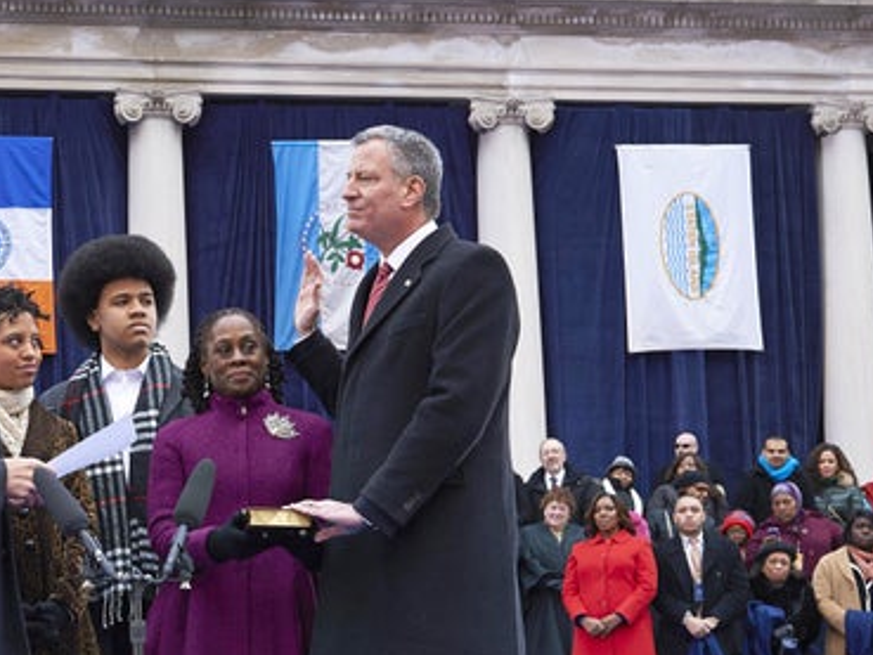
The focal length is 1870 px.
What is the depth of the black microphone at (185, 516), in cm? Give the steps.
Opposite edges: (205, 458), (173, 581)
Real span across the view ≈ 28.1 cm
Span in the image = sqrt((205 - 173)^2 + (581 - 458)^2) = 127 px
Distance from the camera = focal length * real span / span in the image = 1870 * 28.1 / 127 = 413.8 cm
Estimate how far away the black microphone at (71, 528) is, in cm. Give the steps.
Opposite edges: (35, 470), (115, 578)
Real span across the view ≈ 29.4 cm
Span in the image = sqrt((115 - 35)^2 + (578 - 470)^2) = 134 px
Distance from the camera = focal length * real span / span in the image = 1870 * 29.4 / 134 = 410.3 cm
